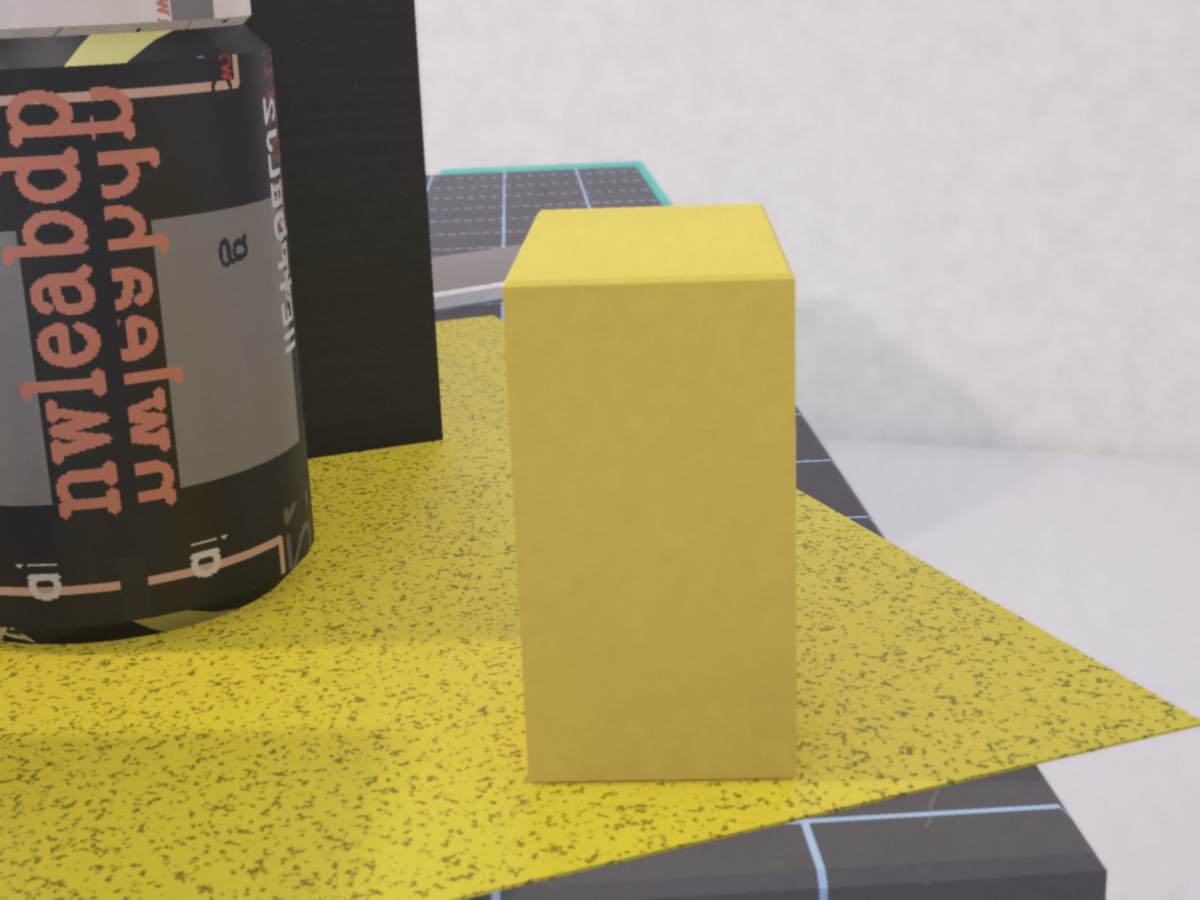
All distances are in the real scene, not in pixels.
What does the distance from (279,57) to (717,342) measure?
226 millimetres

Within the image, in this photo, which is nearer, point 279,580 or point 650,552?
point 650,552

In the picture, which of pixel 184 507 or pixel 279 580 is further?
pixel 279 580

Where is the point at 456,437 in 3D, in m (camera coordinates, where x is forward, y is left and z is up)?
(0.479, 0.042, 0.004)

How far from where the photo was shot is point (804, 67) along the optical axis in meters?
3.529

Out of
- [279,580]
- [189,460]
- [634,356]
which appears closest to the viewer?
[634,356]

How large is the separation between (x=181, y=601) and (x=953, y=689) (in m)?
0.154

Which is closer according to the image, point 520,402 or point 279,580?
point 520,402

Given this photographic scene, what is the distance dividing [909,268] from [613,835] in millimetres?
3413

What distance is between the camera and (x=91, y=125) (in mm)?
307

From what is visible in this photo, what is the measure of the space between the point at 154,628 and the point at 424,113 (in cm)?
361.2

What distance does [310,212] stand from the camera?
44.6 centimetres

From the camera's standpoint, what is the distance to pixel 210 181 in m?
0.324

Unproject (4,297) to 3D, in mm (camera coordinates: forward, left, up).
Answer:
(312, 112, 29)

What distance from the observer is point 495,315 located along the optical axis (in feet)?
2.135

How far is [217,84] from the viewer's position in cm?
32.3

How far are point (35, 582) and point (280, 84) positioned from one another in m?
0.165

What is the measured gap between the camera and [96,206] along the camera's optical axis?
31.1cm

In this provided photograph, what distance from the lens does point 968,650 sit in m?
0.319

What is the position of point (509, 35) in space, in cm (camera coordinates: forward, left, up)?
(372.4, 20.3, 93.2)

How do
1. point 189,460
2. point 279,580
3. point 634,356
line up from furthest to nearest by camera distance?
point 279,580
point 189,460
point 634,356

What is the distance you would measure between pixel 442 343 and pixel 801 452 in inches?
7.47

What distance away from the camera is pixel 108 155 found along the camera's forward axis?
12.20 inches
